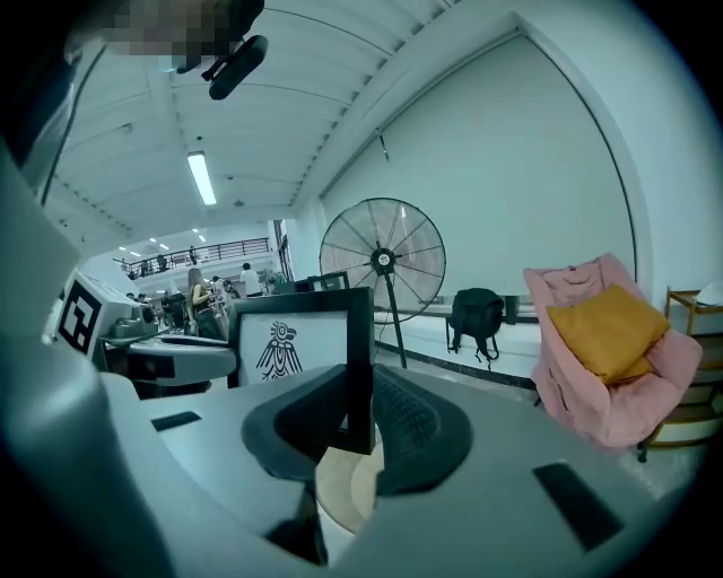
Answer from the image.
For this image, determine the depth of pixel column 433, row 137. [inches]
~45.6 in.

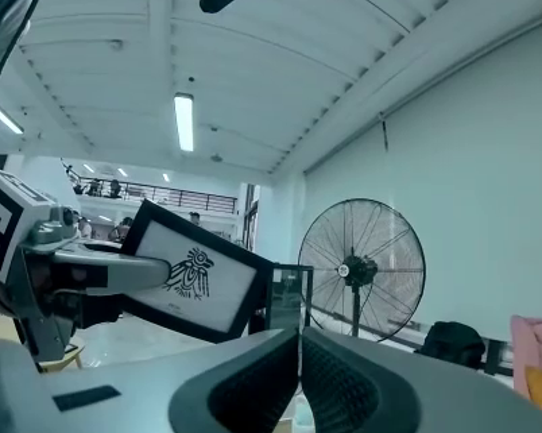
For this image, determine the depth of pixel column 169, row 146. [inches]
~133.2 in.

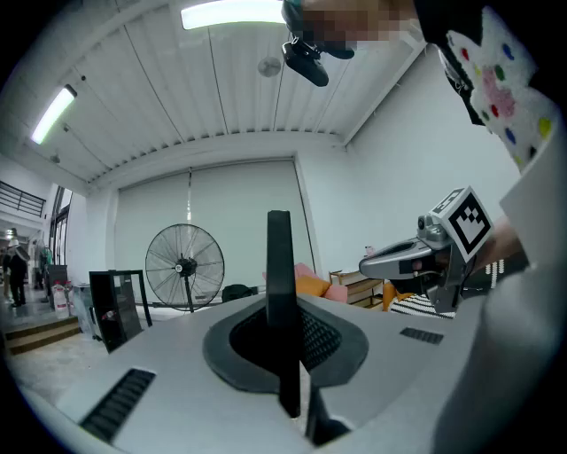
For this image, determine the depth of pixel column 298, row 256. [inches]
~74.9 in.

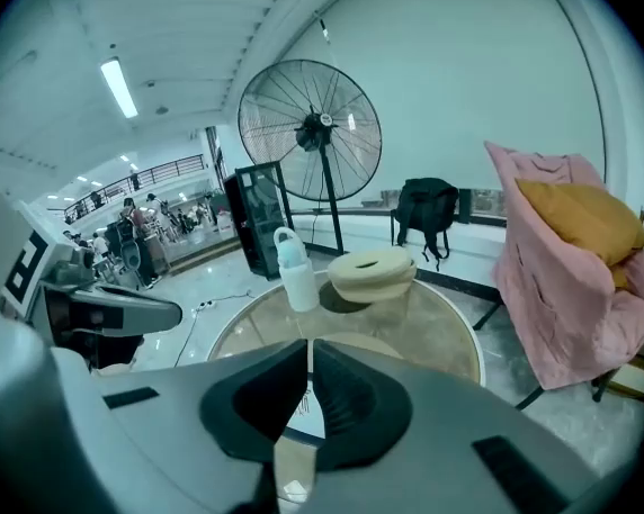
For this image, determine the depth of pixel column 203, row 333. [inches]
~44.8 in.

